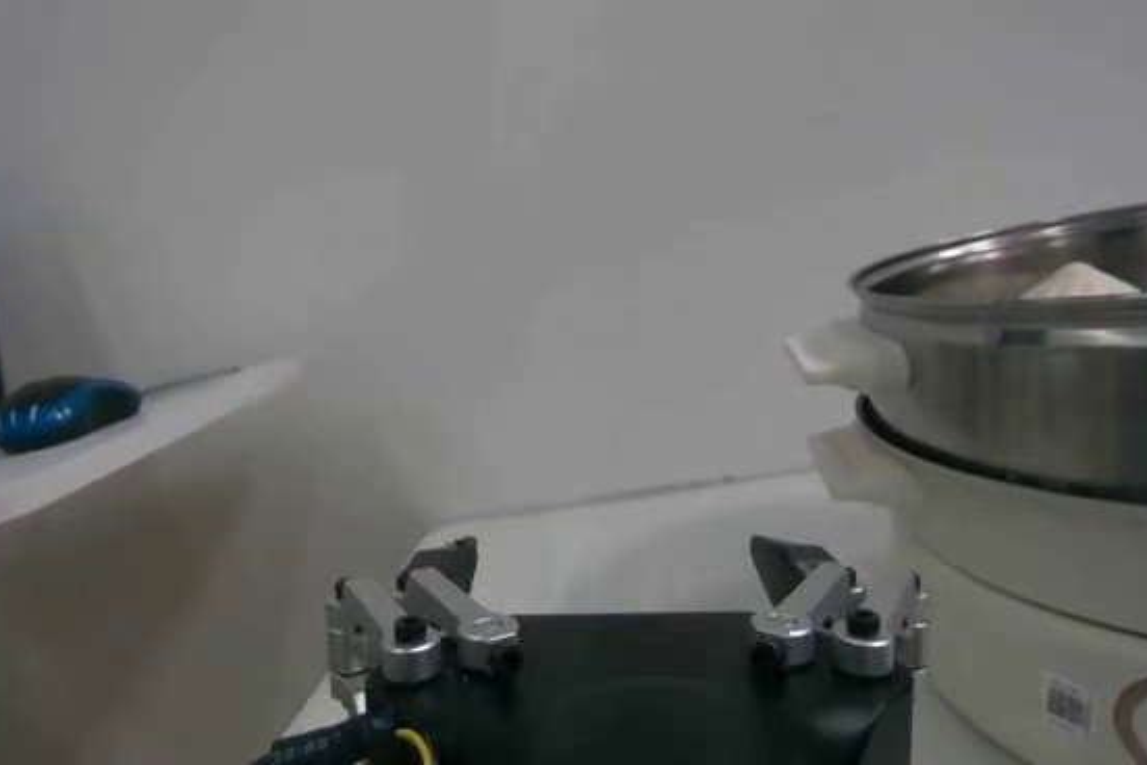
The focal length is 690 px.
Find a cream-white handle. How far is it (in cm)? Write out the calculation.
Location: (848, 356)
Endpoints: (792, 355), (904, 355)
Size in the image = 904 − 792 = 112 px
Actual size ≈ 5.3 cm
Depth = focal length × actual size ÷ size in the image = 690 × 5.3 ÷ 112 = 32.7 cm
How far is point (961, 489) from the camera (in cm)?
28.6
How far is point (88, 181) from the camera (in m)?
0.68
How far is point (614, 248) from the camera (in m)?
0.64
